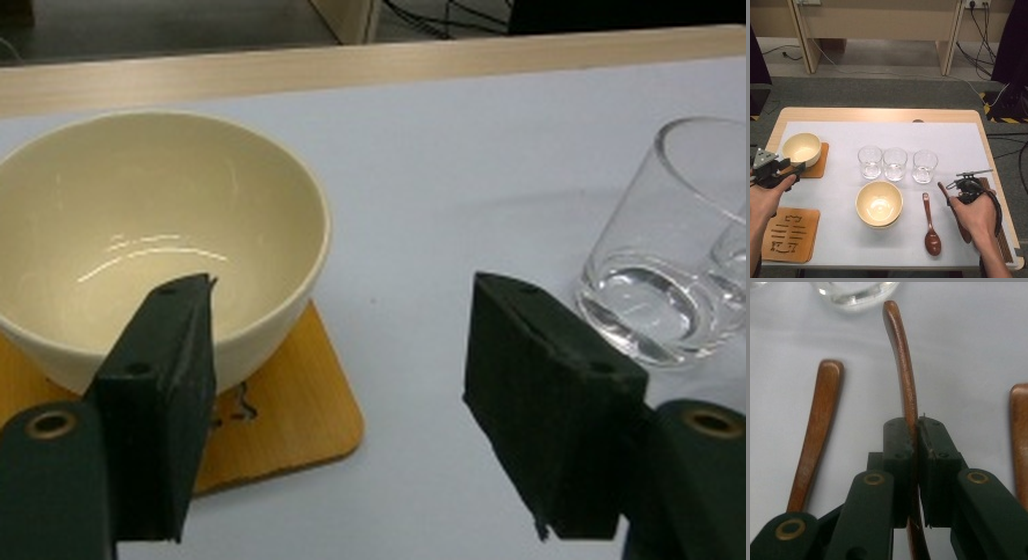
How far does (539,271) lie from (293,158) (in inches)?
5.82

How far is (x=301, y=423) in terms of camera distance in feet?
0.720

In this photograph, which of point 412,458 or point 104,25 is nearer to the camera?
point 412,458

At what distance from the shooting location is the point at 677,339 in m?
0.262

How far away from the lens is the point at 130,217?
23.6 centimetres

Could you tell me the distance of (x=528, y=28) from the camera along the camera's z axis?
5.342ft

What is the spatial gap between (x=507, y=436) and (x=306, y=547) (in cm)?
12.8

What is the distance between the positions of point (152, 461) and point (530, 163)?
0.339m

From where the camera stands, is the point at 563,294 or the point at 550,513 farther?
the point at 563,294

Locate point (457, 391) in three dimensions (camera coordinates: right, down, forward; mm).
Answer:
(34, 46, 249)

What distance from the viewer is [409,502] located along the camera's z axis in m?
0.212

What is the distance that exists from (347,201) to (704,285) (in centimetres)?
16.5

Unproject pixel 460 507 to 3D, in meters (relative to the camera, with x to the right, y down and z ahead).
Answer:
(0.030, 0.081, 0.215)

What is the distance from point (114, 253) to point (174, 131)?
5.7 cm

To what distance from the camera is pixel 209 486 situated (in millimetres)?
197

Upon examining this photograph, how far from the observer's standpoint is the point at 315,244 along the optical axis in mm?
202

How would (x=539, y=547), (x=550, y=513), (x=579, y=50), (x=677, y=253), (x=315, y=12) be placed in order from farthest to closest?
(x=315, y=12)
(x=579, y=50)
(x=677, y=253)
(x=539, y=547)
(x=550, y=513)

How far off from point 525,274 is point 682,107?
245 millimetres

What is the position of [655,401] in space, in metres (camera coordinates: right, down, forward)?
(0.118, 0.051, 0.265)

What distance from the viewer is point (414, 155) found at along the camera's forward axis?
1.174ft

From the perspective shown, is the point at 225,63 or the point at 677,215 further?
the point at 225,63

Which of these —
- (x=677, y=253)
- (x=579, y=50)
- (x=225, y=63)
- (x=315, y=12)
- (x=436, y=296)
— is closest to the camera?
(x=677, y=253)

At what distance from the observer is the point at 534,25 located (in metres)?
1.621
